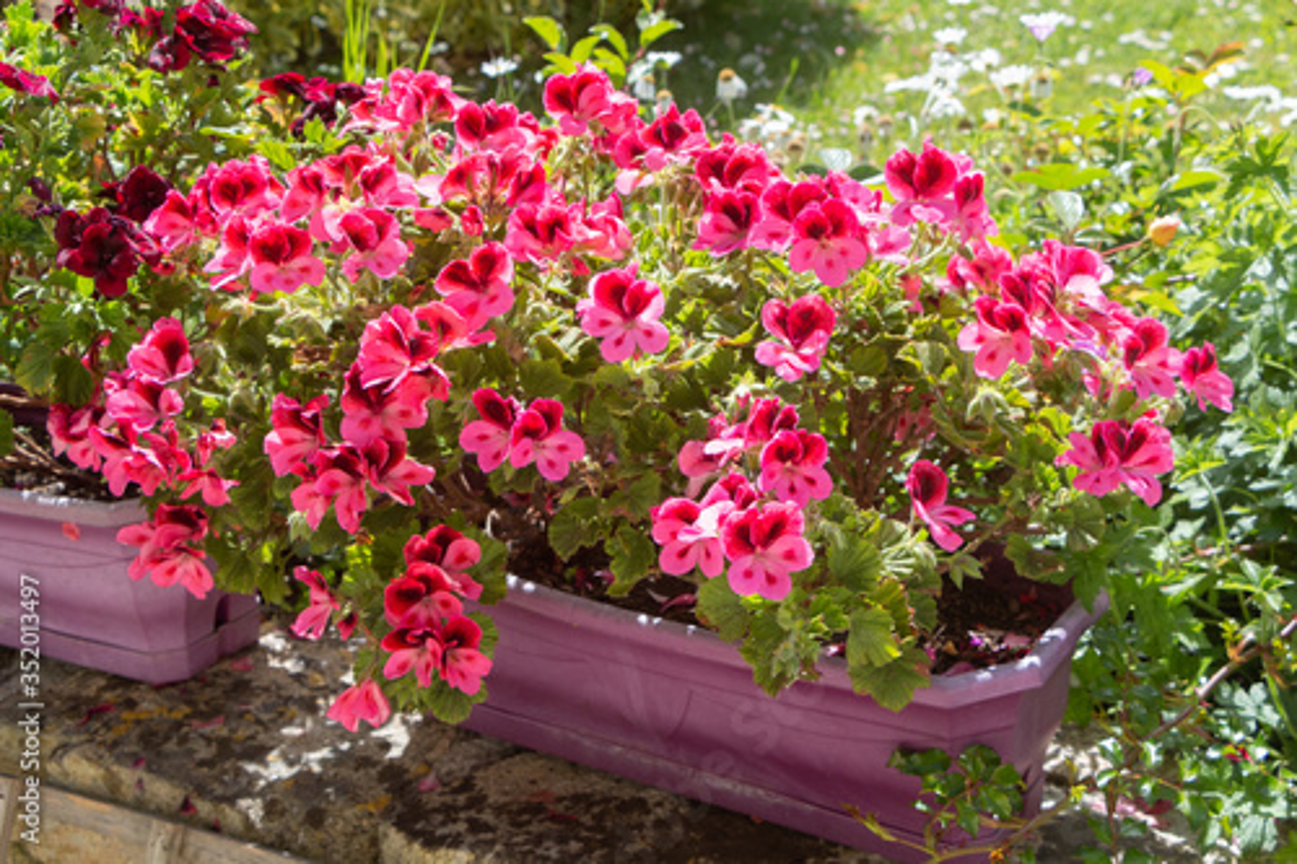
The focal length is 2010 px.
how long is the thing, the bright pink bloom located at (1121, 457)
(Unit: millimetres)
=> 65 mm
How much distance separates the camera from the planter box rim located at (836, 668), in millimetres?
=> 1159 mm
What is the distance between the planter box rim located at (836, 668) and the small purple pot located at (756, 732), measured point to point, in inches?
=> 3.6 in
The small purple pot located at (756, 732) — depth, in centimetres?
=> 122.5 cm
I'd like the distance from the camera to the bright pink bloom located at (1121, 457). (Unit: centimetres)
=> 111.7 cm
